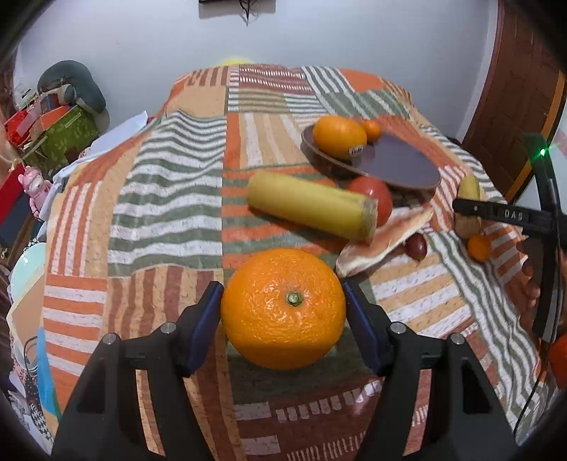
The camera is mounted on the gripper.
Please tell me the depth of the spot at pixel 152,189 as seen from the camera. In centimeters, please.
~19.2 centimeters

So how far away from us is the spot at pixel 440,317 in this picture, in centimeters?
~13.1 centimeters

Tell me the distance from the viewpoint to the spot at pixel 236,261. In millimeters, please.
~166 millimeters

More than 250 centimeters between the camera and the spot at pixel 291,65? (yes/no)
No

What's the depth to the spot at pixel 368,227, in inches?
~5.5 inches

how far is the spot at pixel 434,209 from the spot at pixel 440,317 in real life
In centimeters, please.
~13.5 centimeters

